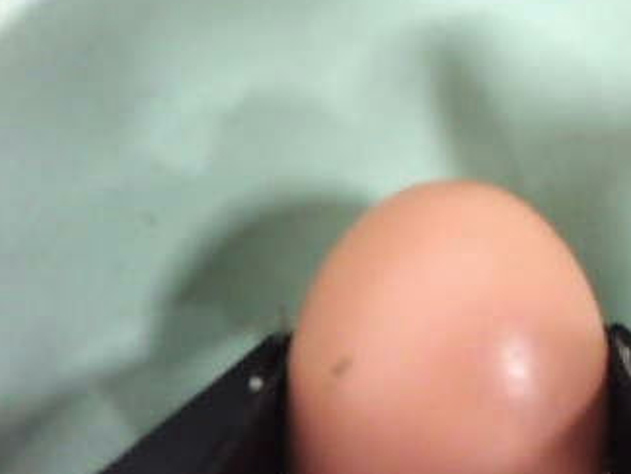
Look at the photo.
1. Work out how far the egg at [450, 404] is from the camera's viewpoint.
~10.0 cm.
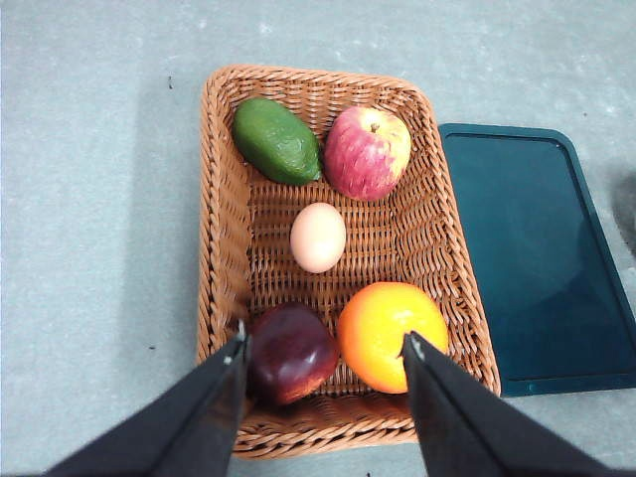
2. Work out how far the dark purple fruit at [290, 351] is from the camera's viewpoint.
~28.2 cm.
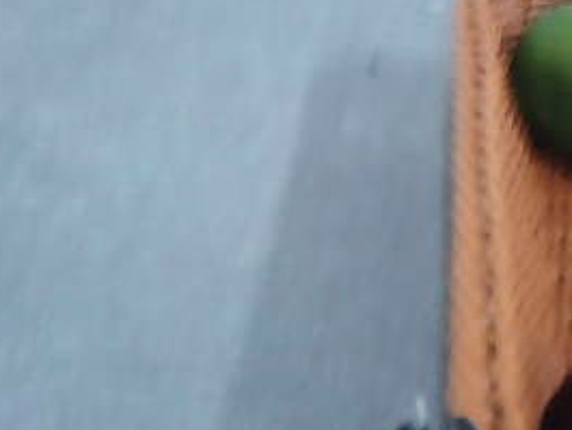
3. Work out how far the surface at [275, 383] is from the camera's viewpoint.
~29.3 cm.
